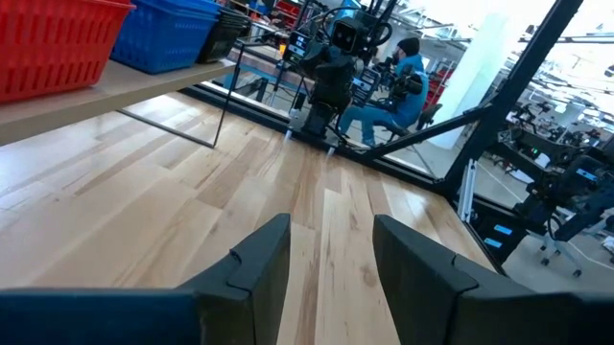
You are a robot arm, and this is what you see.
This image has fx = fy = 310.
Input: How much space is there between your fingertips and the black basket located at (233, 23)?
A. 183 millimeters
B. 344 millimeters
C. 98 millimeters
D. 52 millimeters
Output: B. 344 millimeters
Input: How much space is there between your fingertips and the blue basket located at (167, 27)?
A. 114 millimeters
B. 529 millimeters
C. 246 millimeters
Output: C. 246 millimeters
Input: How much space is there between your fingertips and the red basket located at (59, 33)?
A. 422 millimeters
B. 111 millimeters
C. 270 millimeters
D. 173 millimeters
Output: D. 173 millimeters
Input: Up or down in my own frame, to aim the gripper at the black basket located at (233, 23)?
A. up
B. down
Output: A. up
